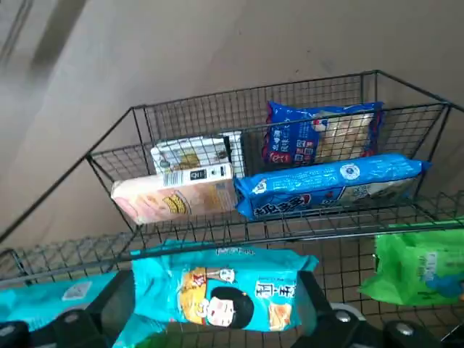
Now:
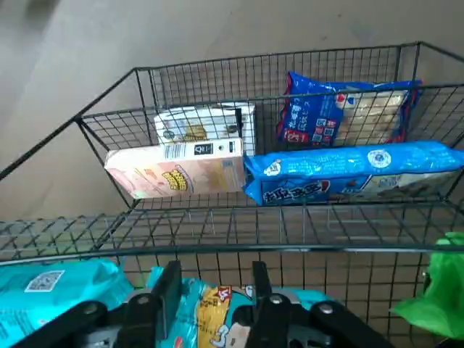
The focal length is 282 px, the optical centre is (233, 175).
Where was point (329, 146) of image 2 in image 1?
[309, 163]
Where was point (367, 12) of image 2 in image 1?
[331, 48]
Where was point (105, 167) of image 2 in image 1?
[111, 197]
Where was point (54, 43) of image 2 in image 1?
[56, 89]
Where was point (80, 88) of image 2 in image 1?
[80, 127]
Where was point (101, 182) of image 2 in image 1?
[105, 210]
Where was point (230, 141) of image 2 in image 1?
[221, 166]
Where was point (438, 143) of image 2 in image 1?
[398, 154]
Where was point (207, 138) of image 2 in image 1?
[200, 164]
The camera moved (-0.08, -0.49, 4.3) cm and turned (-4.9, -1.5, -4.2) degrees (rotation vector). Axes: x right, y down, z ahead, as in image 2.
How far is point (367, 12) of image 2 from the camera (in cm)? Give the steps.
Match in image 1: (331, 48)
Lens distortion: small
Corrected for the turn = (331, 48) rotated by (4.9, 1.5, 4.2) degrees = (354, 25)
Disparity in x = 354 − 367 = -13 px
Pixels from centre = 354 − 233 = 121 px
Depth = (focal length × move right − pixels from centre × move ahead) / disparity = (282 × (-0.08) − 121 × 4.3) / (-13) = (-22.56 − 520.3) / (-13) = -542.86 / (-13) = 41.8 cm
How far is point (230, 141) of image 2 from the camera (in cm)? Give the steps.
Match in image 1: (221, 166)
Lens distortion: small
Corrected for the turn = (221, 166) rotated by (4.9, 1.5, 4.2) degrees = (230, 141)
Disparity in x = 230 − 230 = 0 px, too small to triangulate
Depth by eye ≈ 30.5 cm
